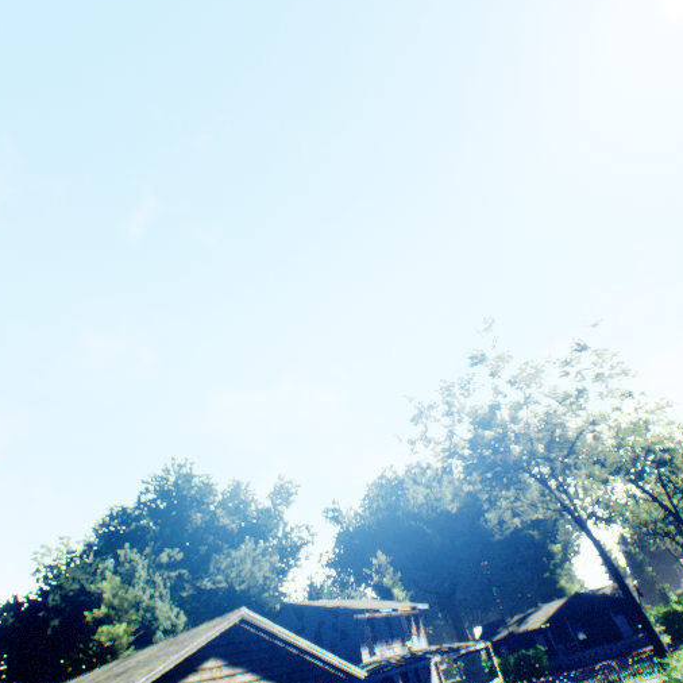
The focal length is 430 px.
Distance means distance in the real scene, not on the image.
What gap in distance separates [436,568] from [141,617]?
53.1 m

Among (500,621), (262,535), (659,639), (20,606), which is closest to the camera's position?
(659,639)

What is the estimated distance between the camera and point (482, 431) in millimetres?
32908

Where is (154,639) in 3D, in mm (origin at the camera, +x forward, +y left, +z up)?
(34775, 15603, -25332)

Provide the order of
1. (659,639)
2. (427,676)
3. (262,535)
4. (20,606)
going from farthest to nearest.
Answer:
(262,535) → (20,606) → (427,676) → (659,639)

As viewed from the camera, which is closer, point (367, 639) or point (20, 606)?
point (367, 639)

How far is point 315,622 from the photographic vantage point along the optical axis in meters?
29.5

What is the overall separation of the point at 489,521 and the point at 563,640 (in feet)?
77.2

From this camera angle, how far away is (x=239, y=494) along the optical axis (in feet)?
171

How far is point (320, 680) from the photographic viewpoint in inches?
527

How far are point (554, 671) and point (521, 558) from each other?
25327mm

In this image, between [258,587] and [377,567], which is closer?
[258,587]

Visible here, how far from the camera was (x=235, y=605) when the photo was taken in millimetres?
39259

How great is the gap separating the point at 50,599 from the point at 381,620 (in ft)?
85.1

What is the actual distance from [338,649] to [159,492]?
93.4ft

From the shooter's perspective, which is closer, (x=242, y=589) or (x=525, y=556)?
(x=242, y=589)

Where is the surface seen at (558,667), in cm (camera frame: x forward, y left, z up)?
(4822, -2600, -3960)

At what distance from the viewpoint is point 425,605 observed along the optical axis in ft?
112

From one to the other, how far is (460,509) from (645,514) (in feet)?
99.0

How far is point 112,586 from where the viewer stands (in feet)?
110

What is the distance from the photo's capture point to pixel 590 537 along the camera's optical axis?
96.4 ft

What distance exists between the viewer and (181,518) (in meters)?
45.5

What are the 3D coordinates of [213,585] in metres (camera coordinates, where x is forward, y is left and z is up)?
(41.36, 12.57, -24.62)
